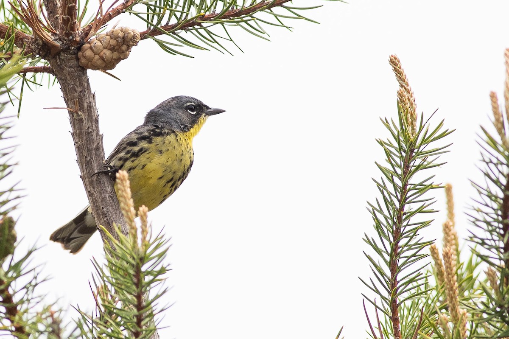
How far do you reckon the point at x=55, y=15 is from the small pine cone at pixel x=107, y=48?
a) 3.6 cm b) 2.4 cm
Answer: a) 3.6 cm
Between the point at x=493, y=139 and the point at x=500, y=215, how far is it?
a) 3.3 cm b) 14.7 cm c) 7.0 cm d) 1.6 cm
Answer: a) 3.3 cm
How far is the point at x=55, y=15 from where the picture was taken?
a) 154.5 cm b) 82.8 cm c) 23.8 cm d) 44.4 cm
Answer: d) 44.4 cm
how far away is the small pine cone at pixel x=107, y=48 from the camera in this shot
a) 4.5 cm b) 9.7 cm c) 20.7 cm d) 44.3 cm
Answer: d) 44.3 cm
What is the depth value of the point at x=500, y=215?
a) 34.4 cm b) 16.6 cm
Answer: a) 34.4 cm
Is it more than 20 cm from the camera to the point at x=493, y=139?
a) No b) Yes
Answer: b) Yes
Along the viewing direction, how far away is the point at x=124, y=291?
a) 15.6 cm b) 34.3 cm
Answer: b) 34.3 cm
